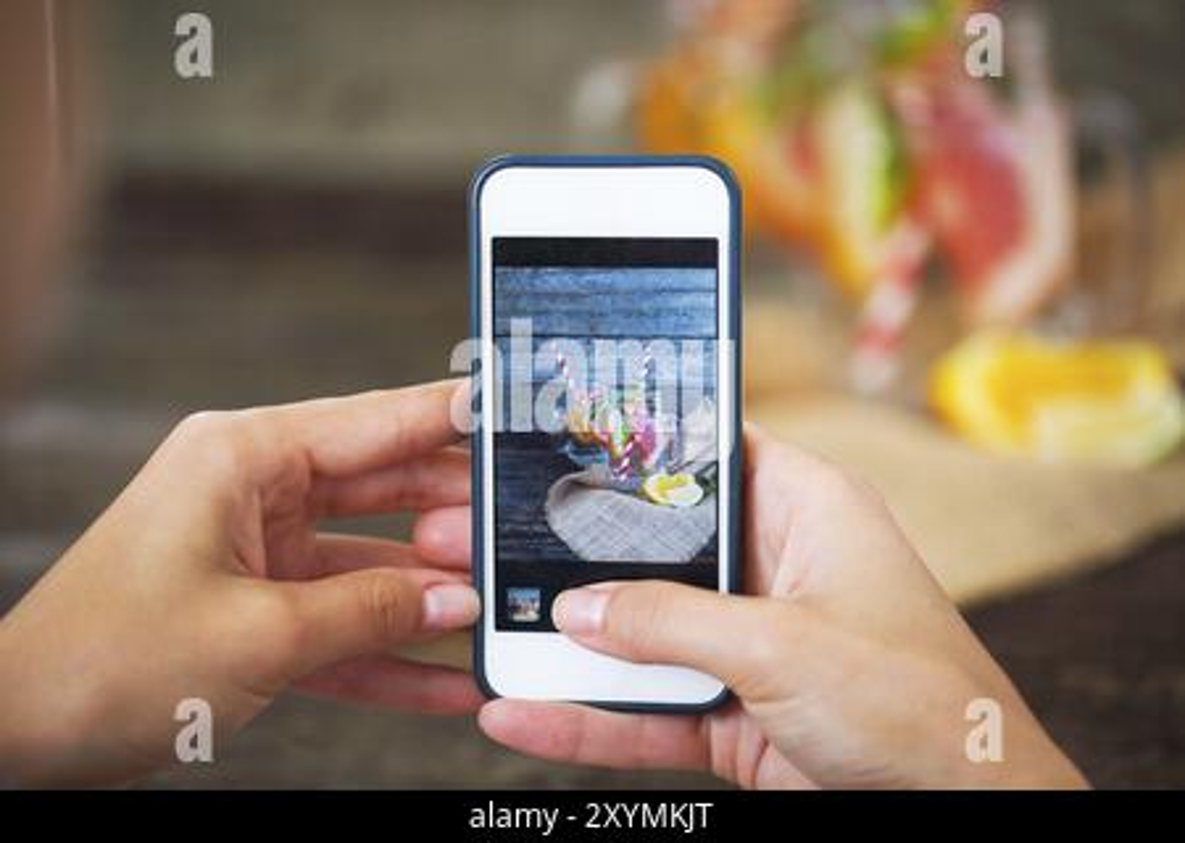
Does the width of the smartphone at (601, 409) exceed 5 in? Yes or no?
=> no
Guess how far the smartphone at (601, 409) is from the lens. In inches, please. Reply in plain English.
=> 24.2 in, roughly.
how long the smartphone at (601, 409) is, in inches? Reply in plain English.
=> About 4.8 in, I think.
